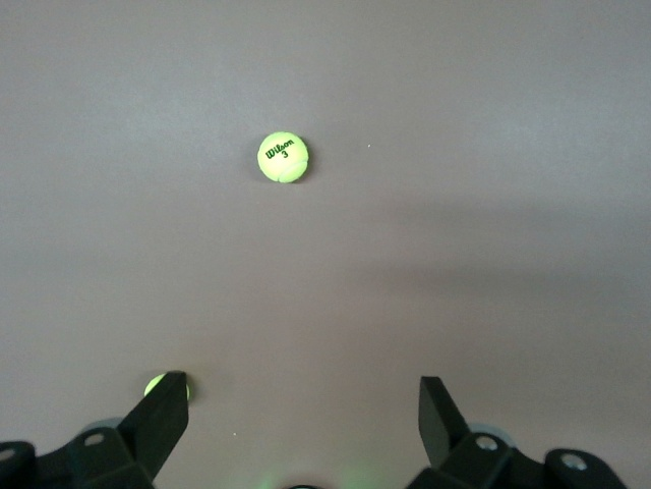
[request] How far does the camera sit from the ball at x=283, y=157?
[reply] 20.6 in.
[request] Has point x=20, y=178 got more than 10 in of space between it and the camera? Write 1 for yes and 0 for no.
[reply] 1
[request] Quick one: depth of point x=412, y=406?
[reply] 26.1 in.
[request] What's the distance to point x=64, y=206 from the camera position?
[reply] 23.6 in.
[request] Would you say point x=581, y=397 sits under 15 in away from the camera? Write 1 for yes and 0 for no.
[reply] 0
